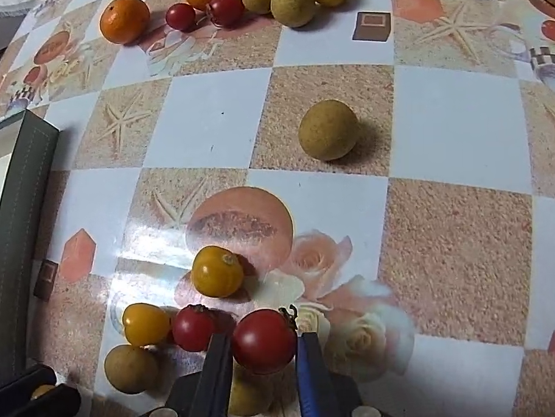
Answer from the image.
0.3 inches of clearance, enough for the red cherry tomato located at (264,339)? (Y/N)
N
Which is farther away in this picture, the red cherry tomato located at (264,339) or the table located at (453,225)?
the table
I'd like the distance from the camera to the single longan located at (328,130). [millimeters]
~146 millimeters
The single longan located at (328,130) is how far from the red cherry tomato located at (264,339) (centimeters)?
~8.7 centimeters
